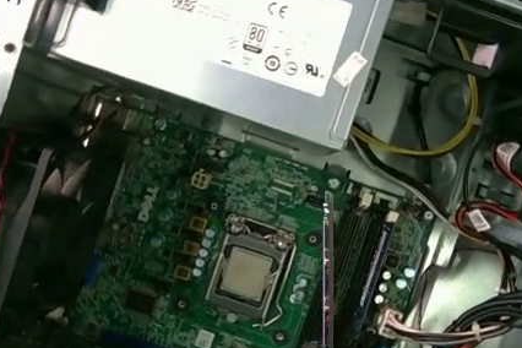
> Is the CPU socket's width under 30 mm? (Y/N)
N
